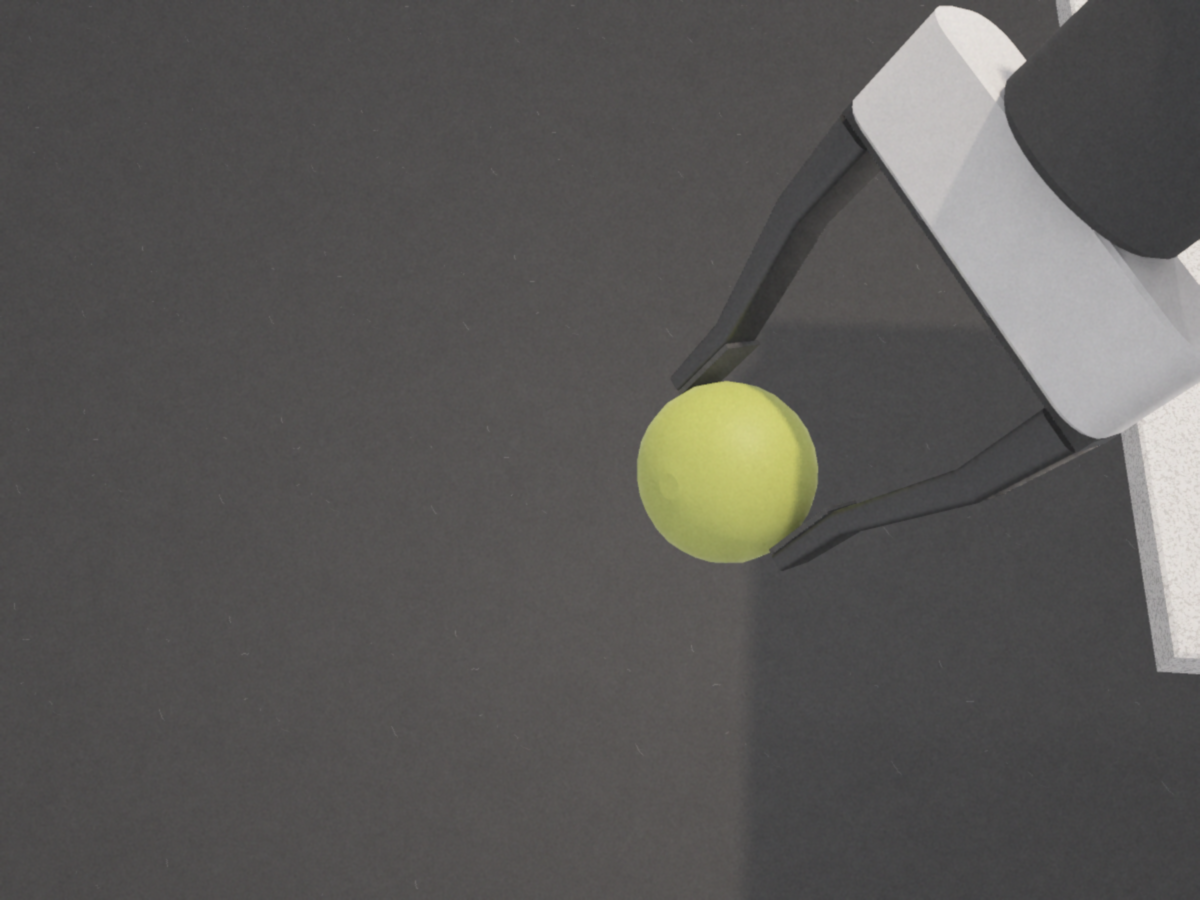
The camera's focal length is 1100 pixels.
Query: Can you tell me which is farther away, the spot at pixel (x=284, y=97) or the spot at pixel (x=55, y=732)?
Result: the spot at pixel (x=284, y=97)
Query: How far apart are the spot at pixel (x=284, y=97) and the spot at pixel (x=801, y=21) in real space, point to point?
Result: 0.9 m
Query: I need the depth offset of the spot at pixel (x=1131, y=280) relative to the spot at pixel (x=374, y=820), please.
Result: -1.1 m
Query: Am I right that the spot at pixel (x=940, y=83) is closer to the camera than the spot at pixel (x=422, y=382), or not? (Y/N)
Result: Y
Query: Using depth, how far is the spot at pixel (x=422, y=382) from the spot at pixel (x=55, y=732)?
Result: 0.7 m
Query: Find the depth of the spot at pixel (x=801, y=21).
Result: 2.0 m
